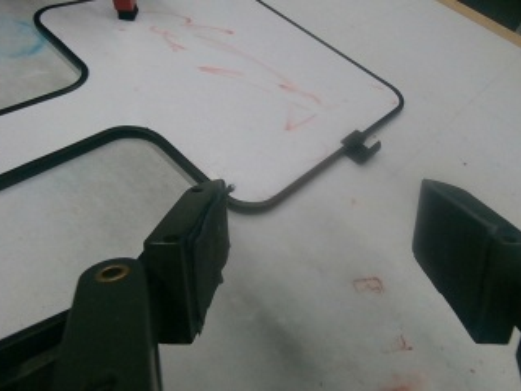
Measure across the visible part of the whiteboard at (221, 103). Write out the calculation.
Physical size ≈ 21.3 cm
Endpoints: (38, 101), (401, 105)
Apparent size = √((401 - 38)² + (105 - 101)²) = 363 px
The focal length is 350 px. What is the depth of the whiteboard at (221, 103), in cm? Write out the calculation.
Distance from the camera = focal length × physical size / apparent size = 350 × 21.3 / 363 = 20.5 cm
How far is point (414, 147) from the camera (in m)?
0.224
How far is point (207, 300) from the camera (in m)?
0.084
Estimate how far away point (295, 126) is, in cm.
20.6
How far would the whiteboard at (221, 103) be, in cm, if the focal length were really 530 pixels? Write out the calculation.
Distance from the camera = focal length × physical size / apparent size = 530 × 21.3 / 363 = 31.1 cm
